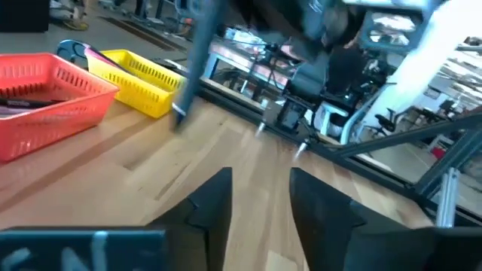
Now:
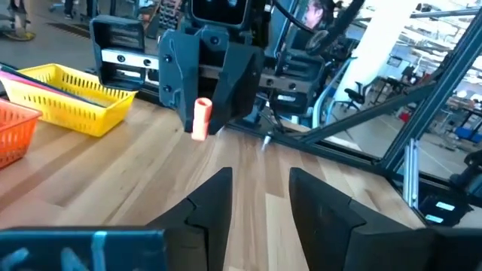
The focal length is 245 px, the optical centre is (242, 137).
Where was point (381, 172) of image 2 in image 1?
[414, 197]
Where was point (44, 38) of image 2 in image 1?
[96, 29]
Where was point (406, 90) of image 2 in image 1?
[452, 118]
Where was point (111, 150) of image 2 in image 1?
[166, 132]
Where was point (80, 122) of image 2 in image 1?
[144, 102]
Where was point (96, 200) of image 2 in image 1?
[155, 171]
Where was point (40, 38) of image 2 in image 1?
[92, 29]
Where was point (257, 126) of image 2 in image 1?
[295, 133]
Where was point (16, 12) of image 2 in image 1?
[76, 4]
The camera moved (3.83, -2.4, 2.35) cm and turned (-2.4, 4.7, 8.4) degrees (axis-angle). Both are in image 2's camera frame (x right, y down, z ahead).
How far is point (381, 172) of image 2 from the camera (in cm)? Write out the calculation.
In image 1: (414, 197)
Lens distortion: small
With the camera's turn undone = (414, 197) rotated by (2.4, -4.7, -8.4) degrees = (390, 161)
Disparity in y = 161 - 172 = -11 px
Pixels from centre = 161 - 137 = 24 px
Depth = (focal length * move down - pixels from centre * move ahead) / disparity = (245 * (-2.4) - 24 * 2.35) / (-11) = (-588 - 56.4) / (-11) = -644.4 / (-11) = 58.6 cm
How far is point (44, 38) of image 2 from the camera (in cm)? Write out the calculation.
In image 1: (96, 29)
Lens distortion: small
With the camera's turn undone = (96, 29) rotated by (2.4, -4.7, -8.4) degrees = (48, 36)
Disparity in x = 48 - 44 = 4 px, too small to triangulate
Estimated depth ~ 328.9 cm
